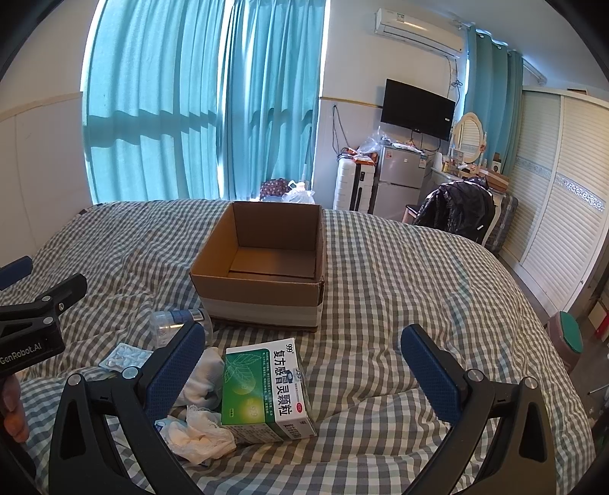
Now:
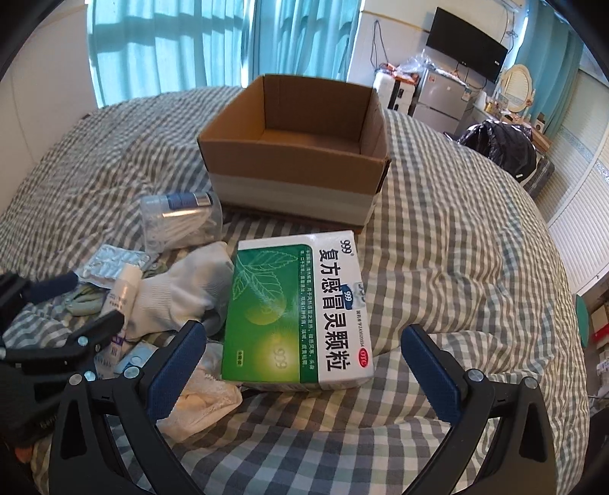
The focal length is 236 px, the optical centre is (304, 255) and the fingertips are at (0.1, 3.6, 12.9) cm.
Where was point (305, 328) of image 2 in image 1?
[266, 394]
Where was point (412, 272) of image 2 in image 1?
[356, 355]
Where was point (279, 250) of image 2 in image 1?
[251, 353]
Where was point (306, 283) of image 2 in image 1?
[266, 371]
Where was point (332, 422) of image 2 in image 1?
[300, 459]
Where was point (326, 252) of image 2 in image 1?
[277, 352]
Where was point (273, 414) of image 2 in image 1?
[258, 456]
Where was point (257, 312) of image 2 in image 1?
[239, 388]
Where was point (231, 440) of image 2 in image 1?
[230, 472]
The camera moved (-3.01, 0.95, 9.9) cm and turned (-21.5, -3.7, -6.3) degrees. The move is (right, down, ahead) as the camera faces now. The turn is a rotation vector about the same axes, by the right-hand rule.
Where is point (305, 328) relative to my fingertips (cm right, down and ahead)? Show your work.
Same point in image 1: (266, 394)
Lens distortion: too large to triangulate
Depth by eye ≈ 11.1 cm
Right of the camera = (x - centre x) * depth / focal length = (305 - 304) * 11.1 / 236 = 0.0 cm
Down from the camera = (y - centre y) * depth / focal length = (328 - 255) * 11.1 / 236 = 3.4 cm
Offset = (right, down, depth) - fingertips = (0.0, 3.4, 11.1) - (0.1, 3.6, 12.9) = (-0.1, -0.2, -1.8) cm
Between the fingers? yes
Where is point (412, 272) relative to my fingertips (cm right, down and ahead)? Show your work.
Same point in image 1: (356, 355)
Lens distortion: too large to triangulate
Depth by eye ≈ 23.0 cm
Right of the camera ≈ 11.4 cm
Down from the camera ≈ 1.8 cm
Offset = (right, down, depth) - fingertips = (11.4, 1.8, 23.0) - (0.1, 3.6, 12.9) = (11.3, -1.8, 10.1) cm
Between the fingers? no
